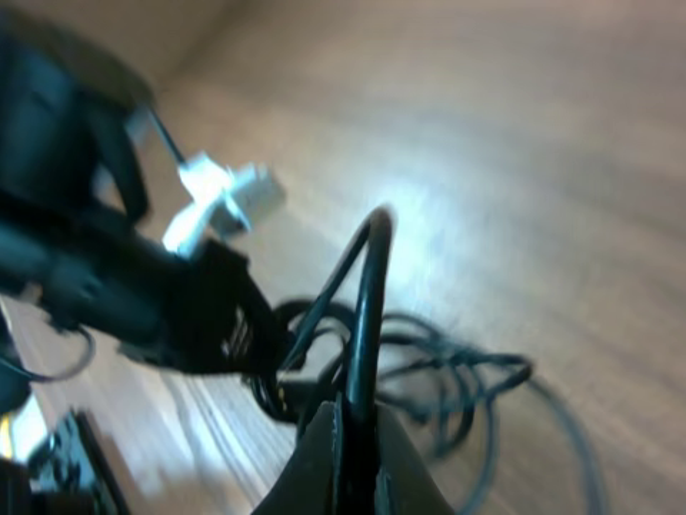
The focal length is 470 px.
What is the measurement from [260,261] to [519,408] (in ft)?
1.062

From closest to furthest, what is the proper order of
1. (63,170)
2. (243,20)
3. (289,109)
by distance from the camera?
(63,170) → (289,109) → (243,20)

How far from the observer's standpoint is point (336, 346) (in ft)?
1.465

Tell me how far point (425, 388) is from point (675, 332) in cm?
19.0

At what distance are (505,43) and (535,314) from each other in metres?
0.314

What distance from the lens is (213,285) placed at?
0.823ft

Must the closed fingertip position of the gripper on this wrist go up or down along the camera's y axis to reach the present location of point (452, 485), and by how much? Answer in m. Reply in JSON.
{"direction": "down", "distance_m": 0.139}

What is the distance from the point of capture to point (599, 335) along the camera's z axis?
34.1cm

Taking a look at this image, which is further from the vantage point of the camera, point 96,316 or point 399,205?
point 399,205

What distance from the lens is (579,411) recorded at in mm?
328

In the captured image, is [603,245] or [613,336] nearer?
[613,336]

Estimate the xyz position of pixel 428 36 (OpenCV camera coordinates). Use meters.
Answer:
(0.106, -0.275, 0.571)

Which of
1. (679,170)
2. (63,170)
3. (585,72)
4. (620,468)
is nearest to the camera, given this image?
(63,170)

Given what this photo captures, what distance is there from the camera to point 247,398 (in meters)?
0.474

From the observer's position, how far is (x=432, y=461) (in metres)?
0.363

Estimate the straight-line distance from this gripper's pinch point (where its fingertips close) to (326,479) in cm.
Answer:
3.2

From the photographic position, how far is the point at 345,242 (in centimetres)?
49.6

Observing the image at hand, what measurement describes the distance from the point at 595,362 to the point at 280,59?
60.0 centimetres

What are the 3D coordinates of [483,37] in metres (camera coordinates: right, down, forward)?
(0.162, -0.252, 0.524)

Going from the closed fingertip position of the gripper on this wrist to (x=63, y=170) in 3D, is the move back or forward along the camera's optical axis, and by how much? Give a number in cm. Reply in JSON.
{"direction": "forward", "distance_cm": 10.7}

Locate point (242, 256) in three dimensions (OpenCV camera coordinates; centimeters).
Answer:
(-5.6, 0.0, 26.2)

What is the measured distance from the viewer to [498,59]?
1.645 ft

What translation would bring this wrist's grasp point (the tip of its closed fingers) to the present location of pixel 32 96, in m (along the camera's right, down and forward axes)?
(-0.125, -0.098, 0.090)

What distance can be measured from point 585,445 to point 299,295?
0.295 metres

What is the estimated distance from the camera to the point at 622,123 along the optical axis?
1.317 feet

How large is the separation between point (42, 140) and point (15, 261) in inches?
2.30

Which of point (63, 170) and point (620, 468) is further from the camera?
point (620, 468)
